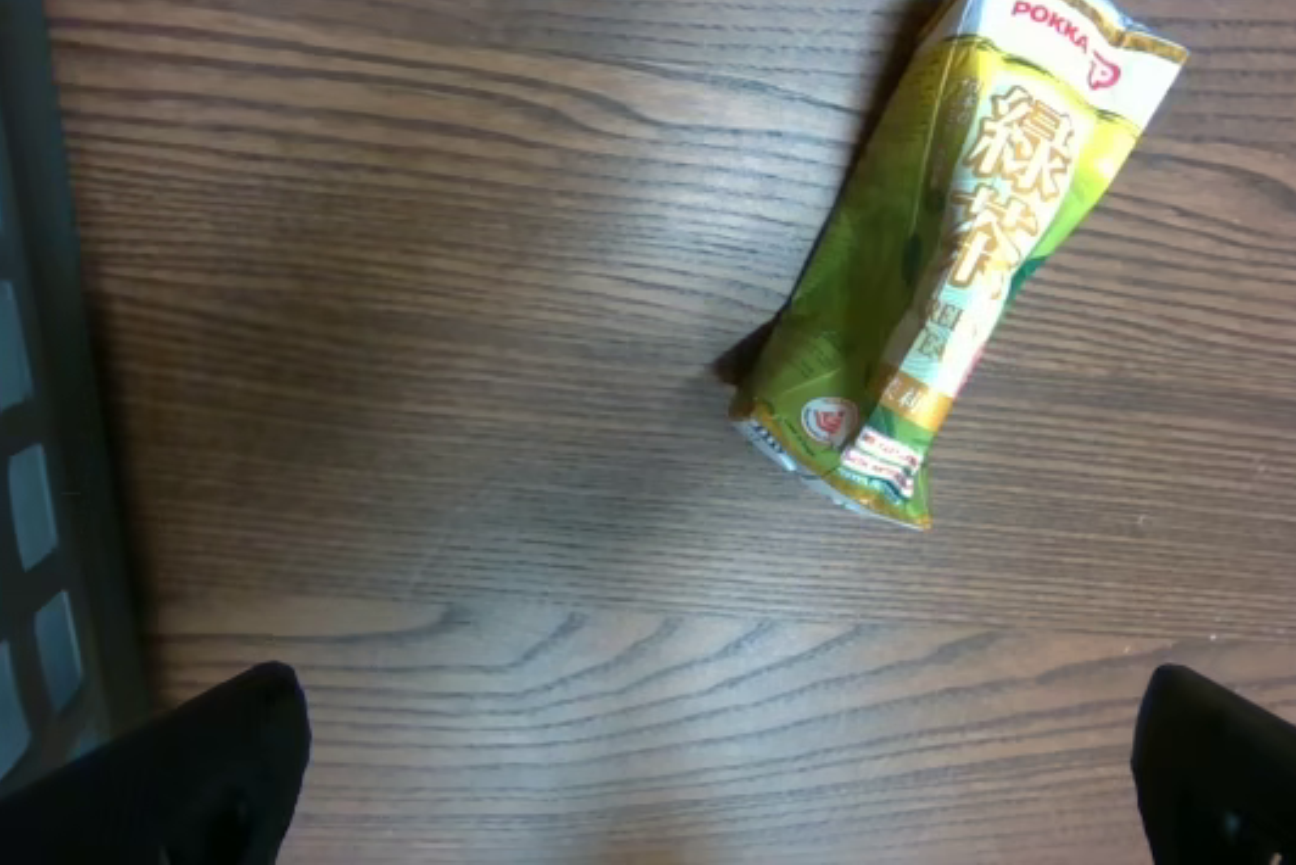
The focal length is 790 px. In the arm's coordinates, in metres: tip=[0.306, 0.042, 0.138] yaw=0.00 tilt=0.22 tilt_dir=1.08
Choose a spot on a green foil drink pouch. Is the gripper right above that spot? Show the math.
Green foil drink pouch: pixel (1036, 81)
Spot straight below the gripper: (653, 412)
Offset right in the picture ≈ 0.082 m
Offset up in the picture ≈ 0.087 m
Picture right, in the arm's axes = (cos(yaw), sin(yaw)) = (cos(0.00), sin(0.00)) = (1.000, 0.000)
Picture up, in the arm's axes = (-sin(yaw), cos(yaw)) = (0.000, 1.000)
Move = offset right · picture right + offset up · picture up = 0.082 · (1.000, 0.000) + 0.087 · (0.000, 1.000) = (0.082, 0.087) m
New position = tip + move = (0.306, 0.042) + (0.082, 0.087) = (0.388, 0.129) m
Distance to move = √(0.082² + 0.087²) = 0.120 m
Lined up (within 0.02 m)? 0.120 ≥ 0.02, so no
